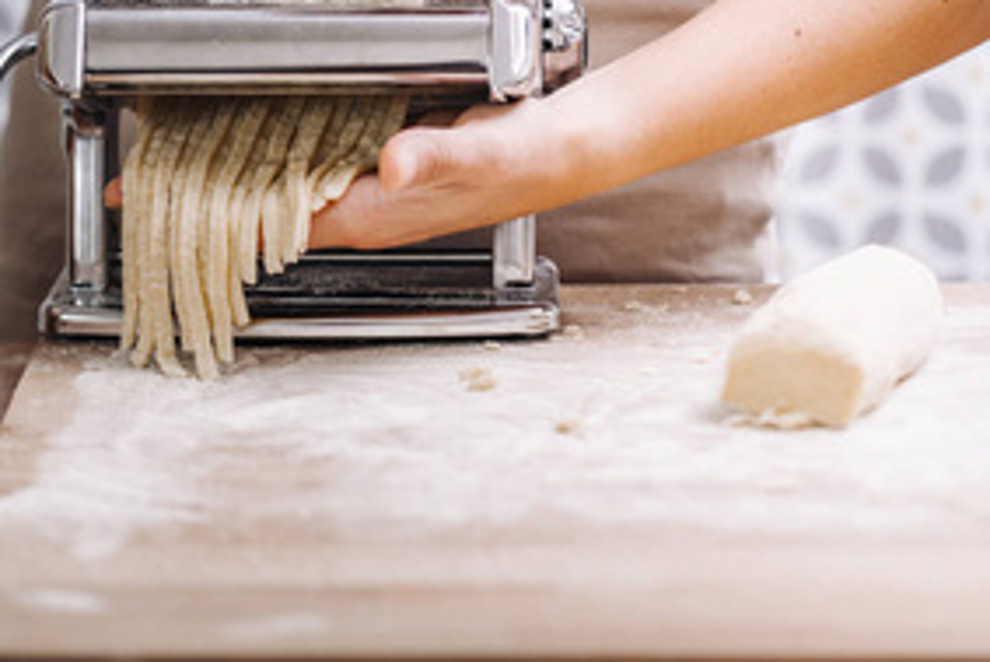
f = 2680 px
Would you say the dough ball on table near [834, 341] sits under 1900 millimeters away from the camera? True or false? true
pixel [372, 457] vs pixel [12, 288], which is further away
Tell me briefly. Pixel [12, 288] is deeper.
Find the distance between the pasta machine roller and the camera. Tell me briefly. Roughly 1020 millimeters from the viewpoint.
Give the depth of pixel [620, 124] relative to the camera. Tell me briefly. I'd estimate 1046 millimeters.
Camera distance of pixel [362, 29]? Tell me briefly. Roughly 1018 millimeters from the viewpoint.
